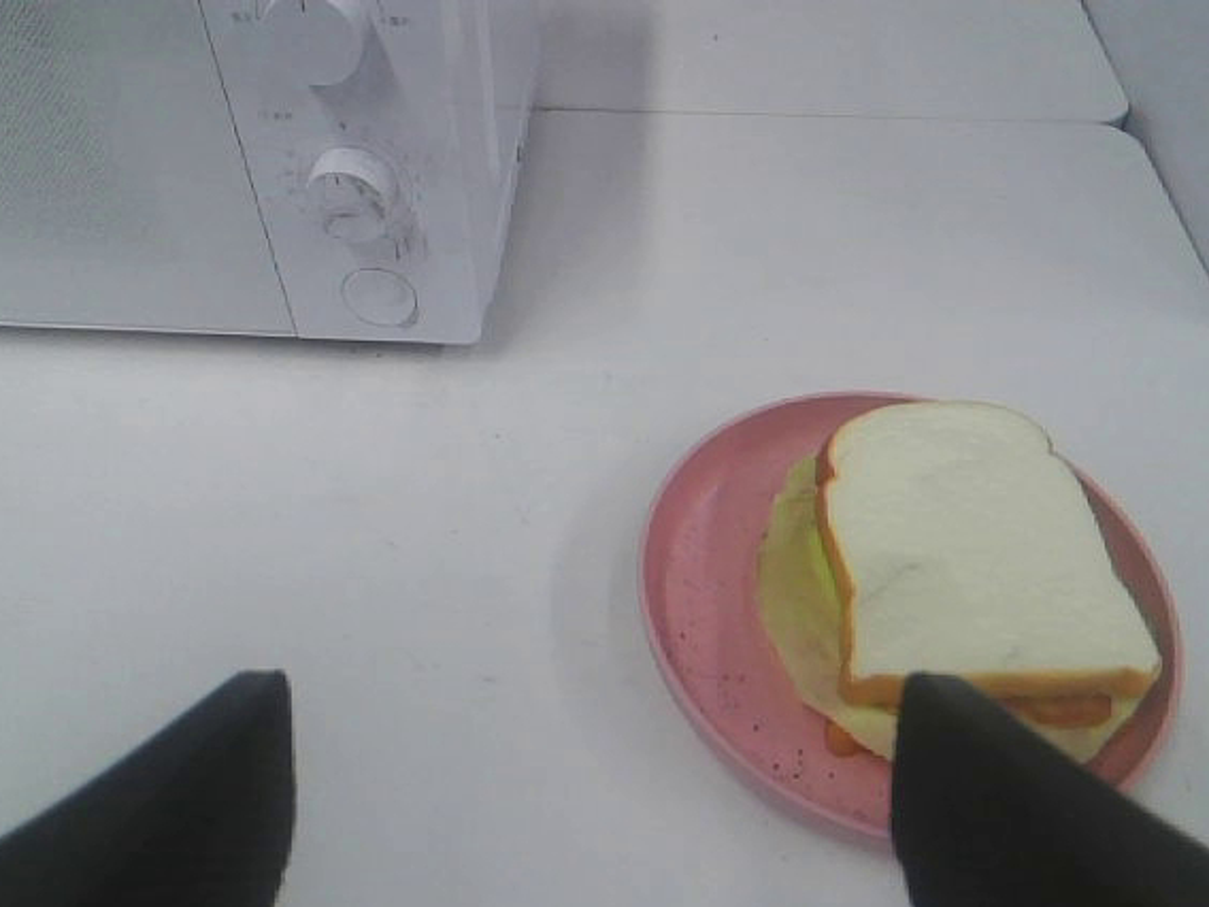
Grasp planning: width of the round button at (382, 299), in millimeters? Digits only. 35
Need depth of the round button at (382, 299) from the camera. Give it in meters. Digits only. 0.512
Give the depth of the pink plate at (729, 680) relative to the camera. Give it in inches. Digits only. 16.7
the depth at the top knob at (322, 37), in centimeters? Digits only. 39.4
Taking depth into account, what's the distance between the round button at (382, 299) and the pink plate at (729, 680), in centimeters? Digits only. 24.4
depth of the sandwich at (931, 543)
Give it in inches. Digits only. 15.9
